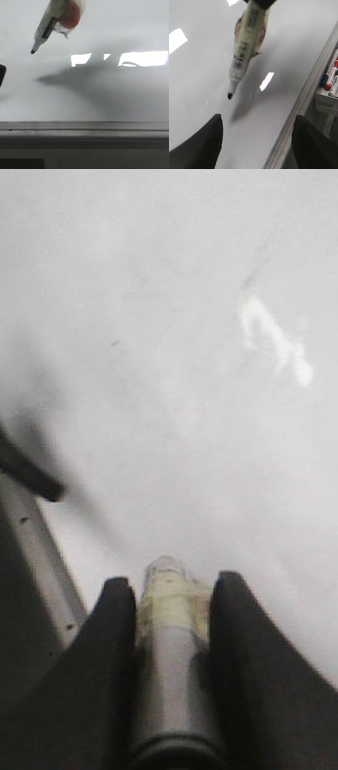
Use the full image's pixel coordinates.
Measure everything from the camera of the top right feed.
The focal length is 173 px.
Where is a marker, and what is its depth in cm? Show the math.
Position in the image: (247, 45)
Edge pixels: (234, 44), (260, 51)
Span in pixels = √((260 - 234)² + (51 - 44)²) = 27 px
Physical span ≈ 2.7 cm
Distance from the camera = focal length · physical span / span in pixels = 173 · 2.7 / 27 = 17.3 cm
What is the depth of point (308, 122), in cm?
10.0
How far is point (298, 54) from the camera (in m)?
0.280
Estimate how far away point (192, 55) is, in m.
0.221
